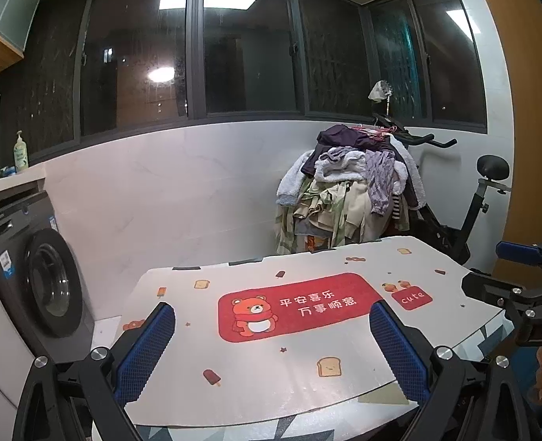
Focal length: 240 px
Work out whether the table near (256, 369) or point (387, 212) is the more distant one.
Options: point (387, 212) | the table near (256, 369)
point (387, 212)
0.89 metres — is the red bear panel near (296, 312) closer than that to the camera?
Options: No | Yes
Yes
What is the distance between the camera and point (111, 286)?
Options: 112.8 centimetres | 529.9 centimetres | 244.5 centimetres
112.8 centimetres
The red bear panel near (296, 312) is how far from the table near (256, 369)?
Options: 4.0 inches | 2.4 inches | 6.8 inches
6.8 inches
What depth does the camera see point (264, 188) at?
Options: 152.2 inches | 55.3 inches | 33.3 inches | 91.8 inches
55.3 inches
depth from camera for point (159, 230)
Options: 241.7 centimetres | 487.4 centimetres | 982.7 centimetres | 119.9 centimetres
119.9 centimetres
